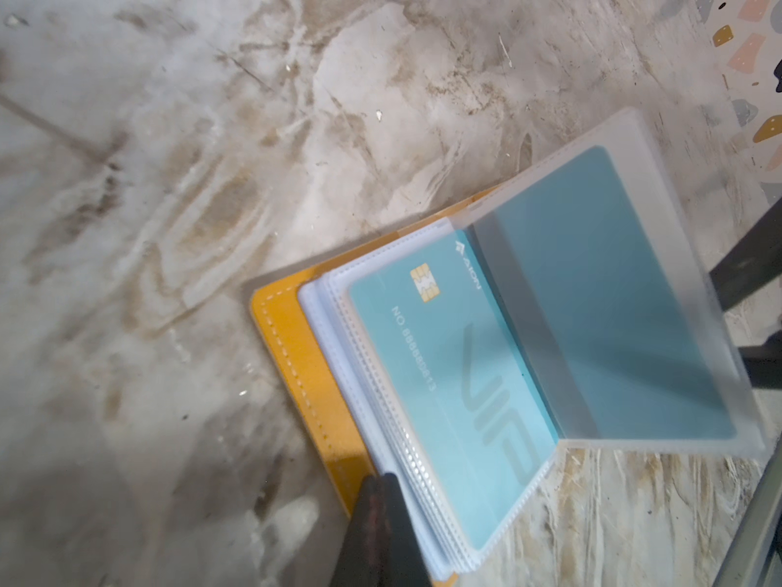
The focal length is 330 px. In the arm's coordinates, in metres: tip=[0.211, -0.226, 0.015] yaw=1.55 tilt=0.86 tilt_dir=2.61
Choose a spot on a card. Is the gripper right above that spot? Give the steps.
Card: pixel (627, 305)
Where the gripper would land: (362, 494)
Gap right in the image ≈ 0.062 m
Gap up in the image ≈ 0.051 m
Image right, in the arm's axes = (cos(yaw), sin(yaw)) = (cos(1.55), sin(1.55)) = (0.021, 1.000)
Image up, in the arm's axes = (-sin(yaw), cos(yaw)) = (-1.000, 0.021)
Move = gap right * image right + gap up * image up = 0.062 * (0.021, 1.000) + 0.051 * (-1.000, 0.021) = (-0.050, 0.063) m
Goal = tip + move = (0.211, -0.226) + (-0.050, 0.063) = (0.161, -0.163) m
Length of the move = sqrt((-0.050)^2 + 0.063^2) = 0.080 m
Lined up (within 0.02 m)? 0.080 >= 0.02, so no
